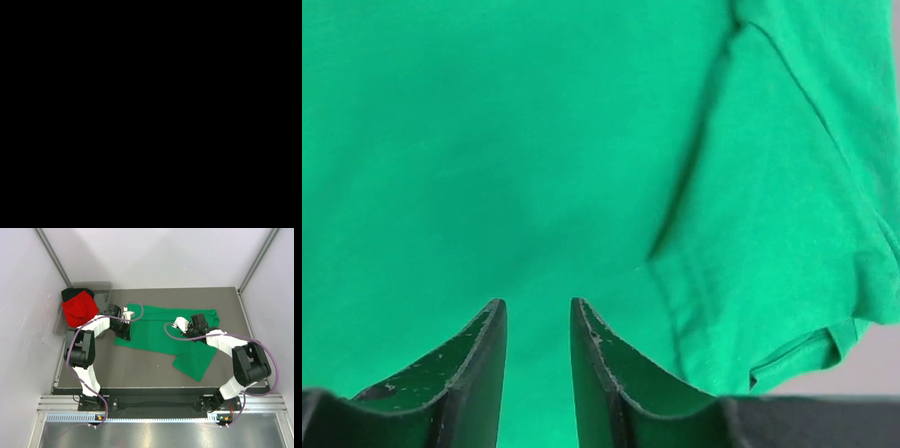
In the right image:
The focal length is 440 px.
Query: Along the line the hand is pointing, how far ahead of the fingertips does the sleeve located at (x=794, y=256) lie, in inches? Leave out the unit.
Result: 2.9
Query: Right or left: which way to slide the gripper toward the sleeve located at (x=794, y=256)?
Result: right
